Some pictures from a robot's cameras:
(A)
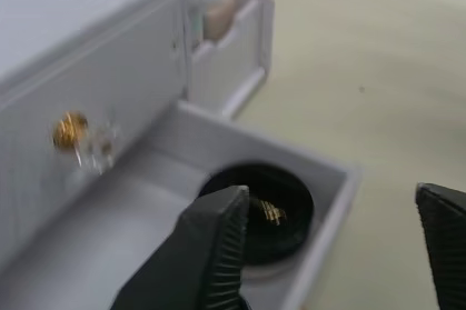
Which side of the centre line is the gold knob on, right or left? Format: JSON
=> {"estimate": "left"}
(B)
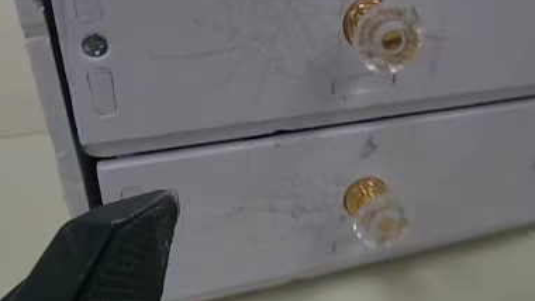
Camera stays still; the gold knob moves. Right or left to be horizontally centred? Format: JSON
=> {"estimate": "left"}
